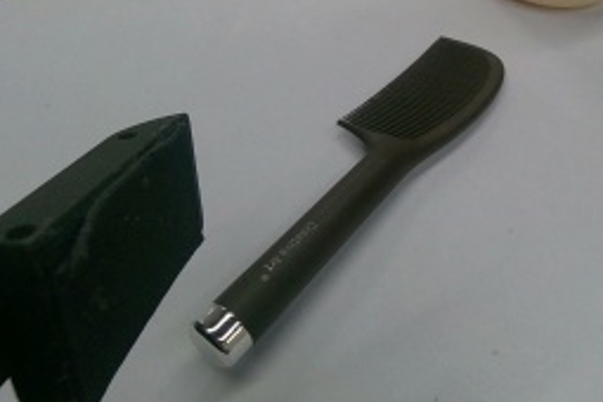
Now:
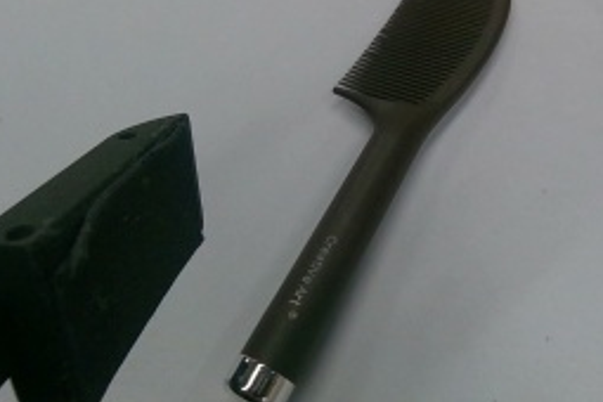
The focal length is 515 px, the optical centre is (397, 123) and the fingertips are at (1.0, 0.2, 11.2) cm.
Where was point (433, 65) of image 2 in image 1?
[427, 114]
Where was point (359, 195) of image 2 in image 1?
[343, 197]
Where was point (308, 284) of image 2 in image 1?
[283, 256]
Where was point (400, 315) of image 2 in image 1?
[363, 310]
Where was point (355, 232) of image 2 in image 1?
[335, 224]
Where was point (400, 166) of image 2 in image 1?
[384, 184]
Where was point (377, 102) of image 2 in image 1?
[372, 135]
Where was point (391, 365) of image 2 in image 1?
[346, 351]
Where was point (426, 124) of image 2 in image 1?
[414, 157]
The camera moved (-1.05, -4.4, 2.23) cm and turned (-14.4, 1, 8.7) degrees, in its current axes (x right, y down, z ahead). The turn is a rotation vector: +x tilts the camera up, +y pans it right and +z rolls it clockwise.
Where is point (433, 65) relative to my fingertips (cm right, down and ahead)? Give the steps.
In image 1: (427, 114)
Lens distortion: small
With the camera's turn undone = (427, 114) rotated by (14.4, -1, -8.7) degrees = (407, -22)
Disparity in y = -22 - 65 = -87 px
Pixels from centre = -22 - 123 = -145 px
Depth = (focal length × move down - pixels from centre × move ahead) / disparity = (515 × (-4.4) - (-145) × 2.23) / (-87) = (-2266 - (-323.35)) / (-87) = -1942.65 / (-87) = 22.3 cm
Right of the camera = (x - centre x) × depth / focal length = (433 - 397) × 22.3 / 515 = 1.6 cm
Down from the camera = (y - centre y) × depth / focal length = (65 - 123) × 22.3 / 515 = -2.5 cm
Offset = (right, down, depth) - fingertips = (1.6, -2.5, 22.3) - (1.0, 0.2, 11.2) = (0.6, -2.7, 11.1) cm
Between the fingers? no
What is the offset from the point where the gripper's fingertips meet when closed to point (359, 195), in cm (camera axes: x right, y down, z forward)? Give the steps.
In image 1: (343, 197)
Lens distortion: small
With the camera's turn undone = (343, 197) rotated by (14.4, -1, -8.7) degrees = (336, 75)
Disparity in y = 75 - 195 = -120 px
Pixels from centre = 75 - 123 = -48 px
Depth = (focal length × move down - pixels from centre × move ahead) / disparity = (515 × (-4.4) - (-48) × 2.23) / (-120) = (-2266 - (-107.04)) / (-120) = -2158.96 / (-120) = 18.0 cm
Right of the camera = (x - centre x) × depth / focal length = (359 - 397) × 18.0 / 515 = -1.3 cm
Down from the camera = (y - centre y) × depth / focal length = (195 - 123) × 18.0 / 515 = 2.5 cm
Offset = (right, down, depth) - fingertips = (-1.3, 2.5, 18.0) - (1.0, 0.2, 11.2) = (-2.3, 2.3, 6.8) cm
Between the fingers? no
